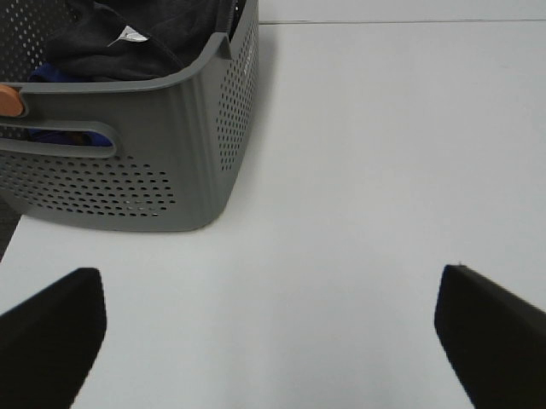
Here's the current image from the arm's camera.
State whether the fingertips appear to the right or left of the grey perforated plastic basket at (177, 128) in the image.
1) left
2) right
2
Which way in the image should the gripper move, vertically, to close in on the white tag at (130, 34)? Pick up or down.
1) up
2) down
1
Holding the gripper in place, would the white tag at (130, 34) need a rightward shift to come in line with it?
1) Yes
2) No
1
